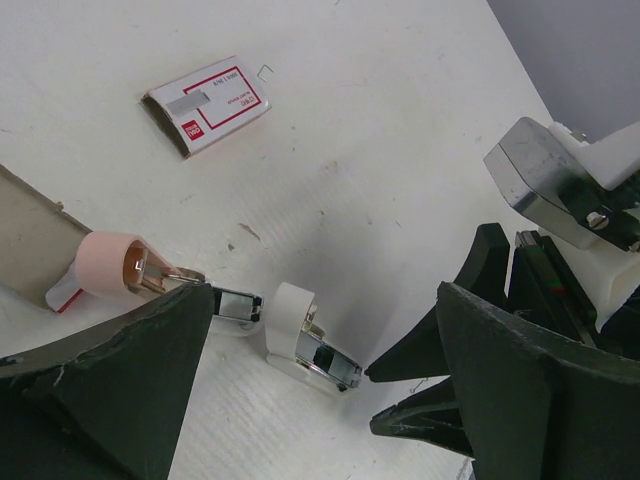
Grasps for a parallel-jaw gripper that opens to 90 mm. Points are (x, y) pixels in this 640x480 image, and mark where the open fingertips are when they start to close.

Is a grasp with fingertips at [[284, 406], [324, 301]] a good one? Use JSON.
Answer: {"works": true}

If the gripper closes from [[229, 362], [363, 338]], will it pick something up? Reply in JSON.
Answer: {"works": true}

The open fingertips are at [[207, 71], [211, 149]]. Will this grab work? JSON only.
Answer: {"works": false, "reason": "too_narrow"}

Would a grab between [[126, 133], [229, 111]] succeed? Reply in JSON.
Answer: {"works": false, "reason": "finger_hits_object"}

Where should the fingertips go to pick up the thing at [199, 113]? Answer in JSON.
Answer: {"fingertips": [[178, 65], [241, 150]]}

